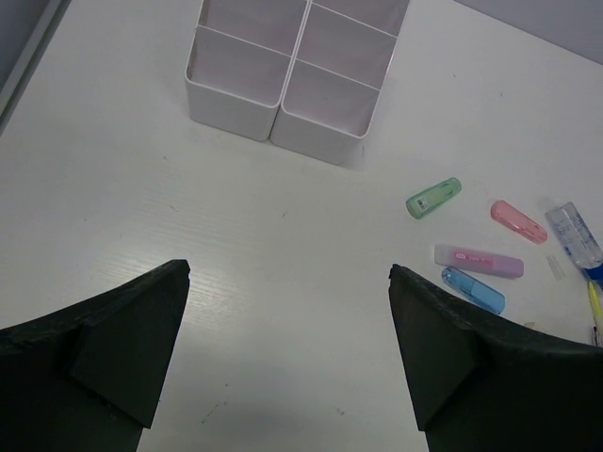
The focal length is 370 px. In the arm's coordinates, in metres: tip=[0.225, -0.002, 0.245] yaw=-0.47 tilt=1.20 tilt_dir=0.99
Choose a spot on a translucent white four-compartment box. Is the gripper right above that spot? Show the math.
Translucent white four-compartment box: at (289, 72)
Where the gripper would land: (231, 314)
Error right in the picture ≈ 0.032 m
Error up in the picture ≈ 0.222 m
Picture right, in the arm's axes = (cos(yaw), sin(yaw)) = (cos(-0.47), sin(-0.47)) = (0.892, -0.453)
Picture up, in the arm's axes = (-sin(yaw), cos(yaw)) = (0.453, 0.892)
Move = error right × picture right + error up × picture up = 0.032 × (0.892, -0.453) + 0.222 × (0.453, 0.892) = (0.129, 0.184) m
Target = tip + move = (0.225, -0.002) + (0.129, 0.184) = (0.354, 0.182) m
Length of the move = √(0.129² + 0.184²) = 0.225 m
Lined up (within 0.02 m)? 0.225 ≥ 0.02, so no
